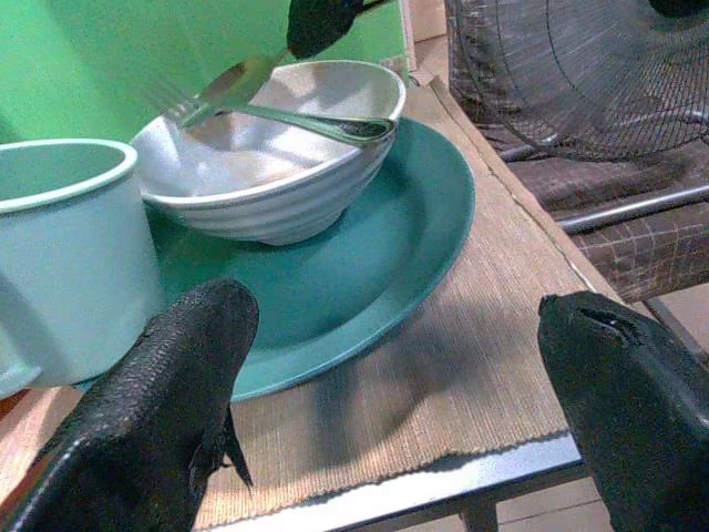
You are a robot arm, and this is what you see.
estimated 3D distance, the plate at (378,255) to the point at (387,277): 0.7 inches.
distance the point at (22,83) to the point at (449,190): 13.1 inches.
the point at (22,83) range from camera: 13.2 inches.
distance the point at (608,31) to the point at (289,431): 21.7 inches.
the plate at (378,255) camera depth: 9.0 inches.
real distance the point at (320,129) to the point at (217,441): 6.0 inches.
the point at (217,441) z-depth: 3.1 inches.
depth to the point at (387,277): 8.5 inches.
